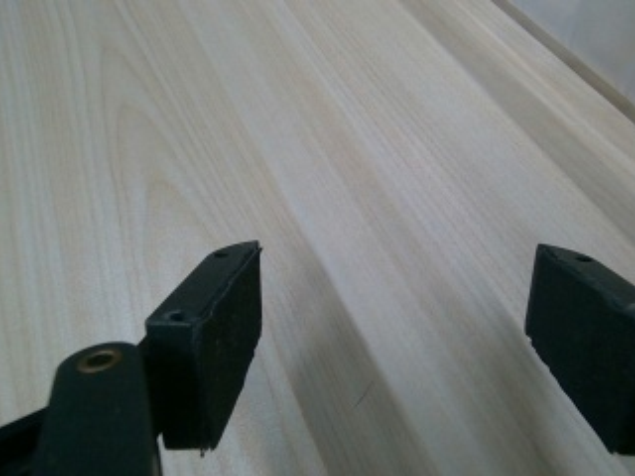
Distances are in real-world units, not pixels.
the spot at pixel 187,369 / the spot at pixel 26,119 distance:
0.169 m
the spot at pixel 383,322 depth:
0.119 m
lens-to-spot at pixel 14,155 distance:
0.177 m
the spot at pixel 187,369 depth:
0.066 m
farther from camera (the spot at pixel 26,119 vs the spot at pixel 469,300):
The spot at pixel 26,119
